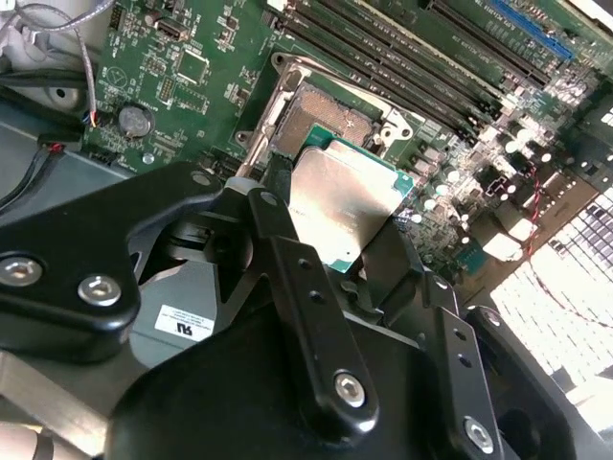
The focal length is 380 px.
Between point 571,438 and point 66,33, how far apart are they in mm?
308

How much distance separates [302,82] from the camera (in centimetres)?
23.2

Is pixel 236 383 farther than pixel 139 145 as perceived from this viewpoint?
No

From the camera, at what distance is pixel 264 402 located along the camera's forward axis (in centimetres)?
6.1

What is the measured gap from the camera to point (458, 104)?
239 mm

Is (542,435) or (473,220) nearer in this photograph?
(542,435)

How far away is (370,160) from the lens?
0.140 metres

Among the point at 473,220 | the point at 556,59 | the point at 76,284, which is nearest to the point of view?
the point at 76,284

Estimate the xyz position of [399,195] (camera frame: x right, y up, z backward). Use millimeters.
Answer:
(36, 13, -145)

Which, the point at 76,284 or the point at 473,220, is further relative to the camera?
the point at 473,220

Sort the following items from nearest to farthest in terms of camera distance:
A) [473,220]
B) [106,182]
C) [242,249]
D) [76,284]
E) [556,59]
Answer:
1. [76,284]
2. [242,249]
3. [556,59]
4. [106,182]
5. [473,220]

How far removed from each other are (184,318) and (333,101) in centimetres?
15.8

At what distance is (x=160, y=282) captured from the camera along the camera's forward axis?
0.217 m

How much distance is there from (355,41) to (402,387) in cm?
20.1

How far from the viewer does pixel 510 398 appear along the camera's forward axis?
0.096 metres

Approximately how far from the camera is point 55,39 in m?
0.240

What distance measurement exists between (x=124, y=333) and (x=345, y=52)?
0.209 metres

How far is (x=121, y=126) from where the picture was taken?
0.813ft

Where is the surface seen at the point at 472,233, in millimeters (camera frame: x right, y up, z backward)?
(128, -4, -288)

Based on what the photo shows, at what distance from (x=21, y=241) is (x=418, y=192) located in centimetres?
25.3

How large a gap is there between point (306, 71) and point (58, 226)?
191 mm

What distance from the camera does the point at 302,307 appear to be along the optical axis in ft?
0.240

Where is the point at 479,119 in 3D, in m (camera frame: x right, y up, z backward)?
(0.110, 0.069, -0.238)
